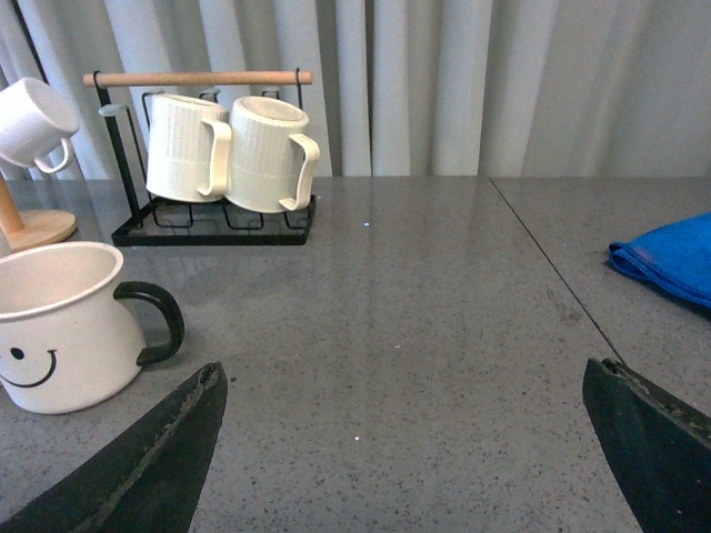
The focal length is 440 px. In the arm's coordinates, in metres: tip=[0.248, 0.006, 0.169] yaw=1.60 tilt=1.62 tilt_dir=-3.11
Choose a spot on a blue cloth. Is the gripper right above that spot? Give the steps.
Blue cloth: at (670, 255)
Where the gripper would land: below the picture
Error right in the picture ≈ 0.292 m
Error up in the picture ≈ 0.310 m
Picture right, in the arm's axes = (cos(yaw), sin(yaw)) = (cos(1.60), sin(1.60)) = (-0.029, 1.000)
Picture up, in the arm's axes = (-sin(yaw), cos(yaw)) = (-1.000, -0.029)
Move = error right × picture right + error up × picture up = 0.292 × (-0.029, 1.000) + 0.310 × (-1.000, -0.029) = (-0.318, 0.283) m
Goal = tip + move = (0.248, 0.006) + (-0.318, 0.283) = (-0.070, 0.289) m
Length of the move = √((-0.318)² + 0.283²) = 0.426 m
Lined up (within 0.02 m)? 0.426 ≥ 0.02, so no
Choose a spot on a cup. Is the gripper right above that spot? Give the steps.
Cup: at (72, 343)
Where the gripper would land: below the picture
Error right in the picture ≈ -0.184 m
Error up in the picture ≈ 0.136 m
Picture right, in the arm's axes = (cos(yaw), sin(yaw)) = (cos(1.60), sin(1.60)) = (-0.029, 1.000)
Picture up, in the arm's axes = (-sin(yaw), cos(yaw)) = (-1.000, -0.029)
Move = error right × picture right + error up × picture up = -0.184 × (-0.029, 1.000) + 0.136 × (-1.000, -0.029) = (-0.131, -0.188) m
Goal = tip + move = (0.248, 0.006) + (-0.131, -0.188) = (0.117, -0.182) m
Length of the move = √((-0.131)² + (-0.188)²) = 0.229 m
Lined up (within 0.02 m)? 0.229 ≥ 0.02, so no
